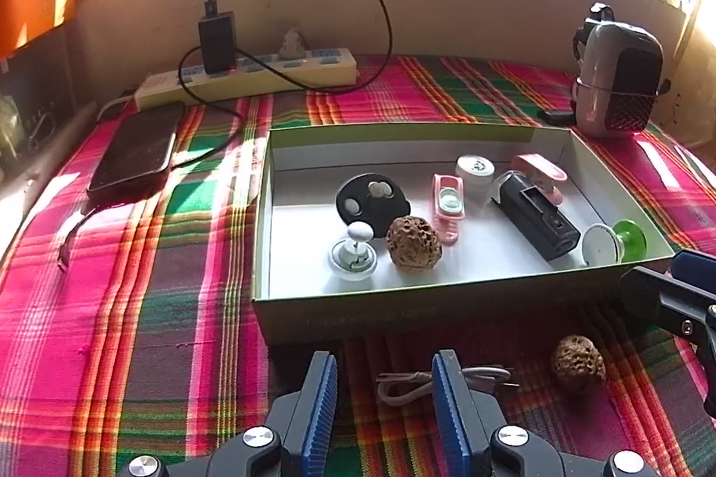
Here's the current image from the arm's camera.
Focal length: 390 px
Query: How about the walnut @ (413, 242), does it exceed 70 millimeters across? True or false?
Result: false
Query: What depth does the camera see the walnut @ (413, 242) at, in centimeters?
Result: 19.3 centimeters
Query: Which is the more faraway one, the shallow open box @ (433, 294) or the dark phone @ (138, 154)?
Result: the dark phone
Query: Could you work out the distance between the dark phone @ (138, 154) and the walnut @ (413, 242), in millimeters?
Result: 246 millimeters
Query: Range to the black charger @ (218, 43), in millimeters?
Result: 347 millimeters
